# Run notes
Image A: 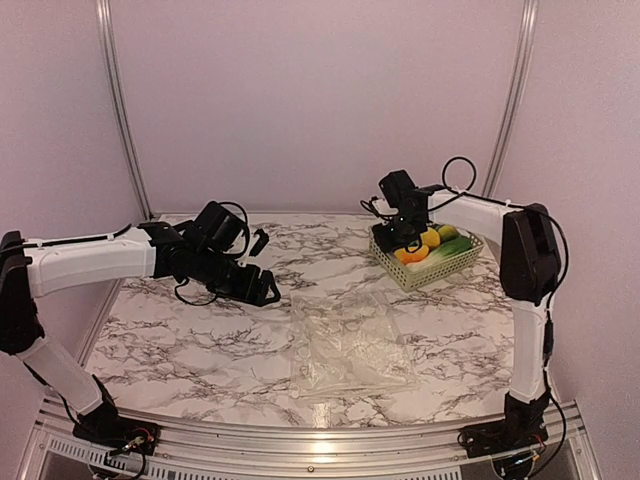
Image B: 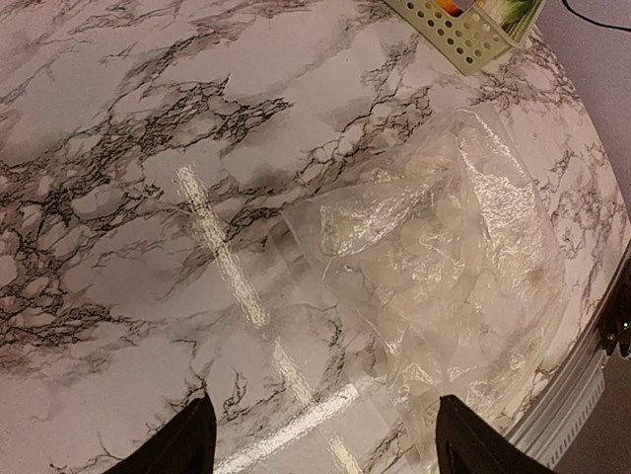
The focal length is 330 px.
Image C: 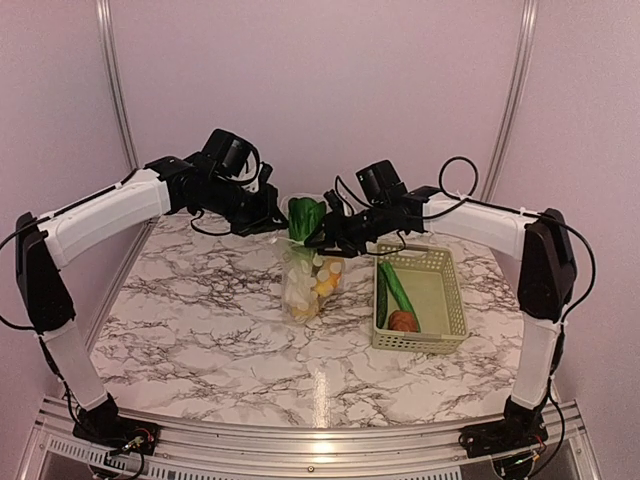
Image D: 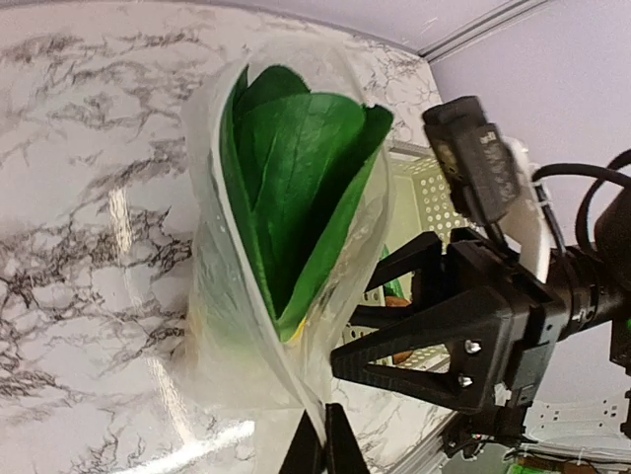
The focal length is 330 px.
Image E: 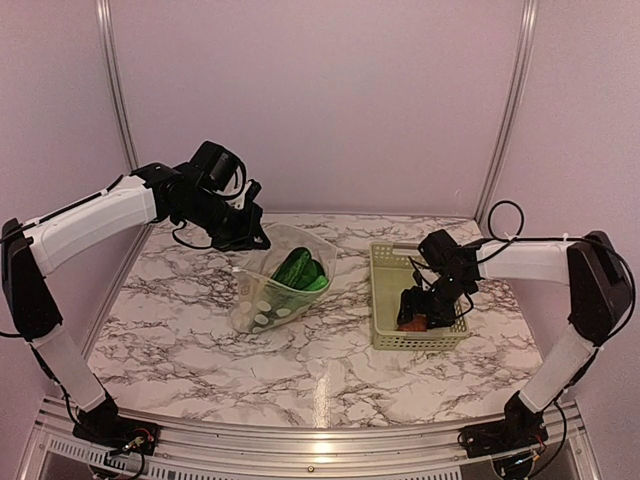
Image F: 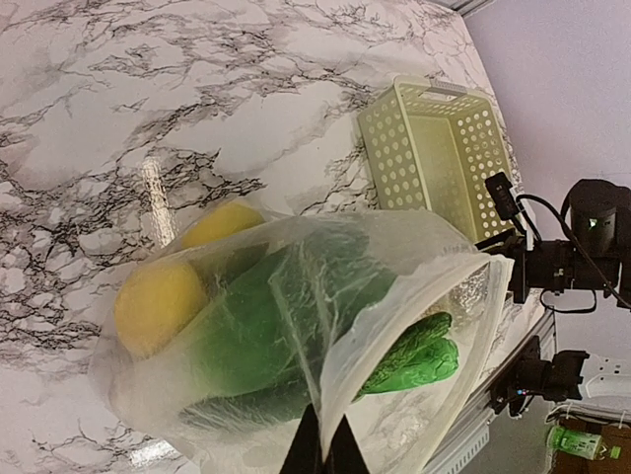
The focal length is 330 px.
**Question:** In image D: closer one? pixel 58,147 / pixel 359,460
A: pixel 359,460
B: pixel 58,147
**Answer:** A

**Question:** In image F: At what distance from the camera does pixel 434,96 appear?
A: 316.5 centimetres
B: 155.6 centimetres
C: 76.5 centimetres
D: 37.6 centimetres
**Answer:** D

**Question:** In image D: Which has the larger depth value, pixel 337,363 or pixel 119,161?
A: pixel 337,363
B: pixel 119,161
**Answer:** B

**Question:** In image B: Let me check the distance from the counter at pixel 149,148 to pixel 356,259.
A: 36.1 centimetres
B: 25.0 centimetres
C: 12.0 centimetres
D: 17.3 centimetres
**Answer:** D

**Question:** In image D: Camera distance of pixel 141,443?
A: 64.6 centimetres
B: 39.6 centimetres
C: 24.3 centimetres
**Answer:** C

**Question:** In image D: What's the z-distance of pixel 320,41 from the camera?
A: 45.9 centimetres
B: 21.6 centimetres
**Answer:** A

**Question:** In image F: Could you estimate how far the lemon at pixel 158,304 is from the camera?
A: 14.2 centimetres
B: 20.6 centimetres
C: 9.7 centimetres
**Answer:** B

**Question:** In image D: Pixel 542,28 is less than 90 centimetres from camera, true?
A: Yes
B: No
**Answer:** A

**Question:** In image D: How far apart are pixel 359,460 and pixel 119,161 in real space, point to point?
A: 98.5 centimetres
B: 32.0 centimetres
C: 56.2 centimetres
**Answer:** B

